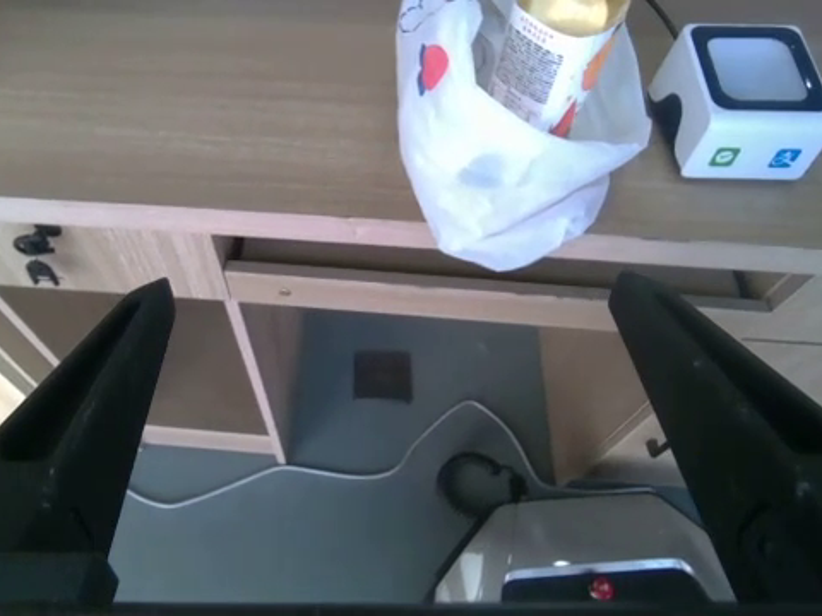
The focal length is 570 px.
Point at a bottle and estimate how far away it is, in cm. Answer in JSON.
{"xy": [560, 36], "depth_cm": 34.4}
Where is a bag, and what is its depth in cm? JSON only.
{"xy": [511, 182], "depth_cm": 34.1}
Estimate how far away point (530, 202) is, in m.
0.36
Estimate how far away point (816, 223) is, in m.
0.42
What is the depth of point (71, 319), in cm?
77.5
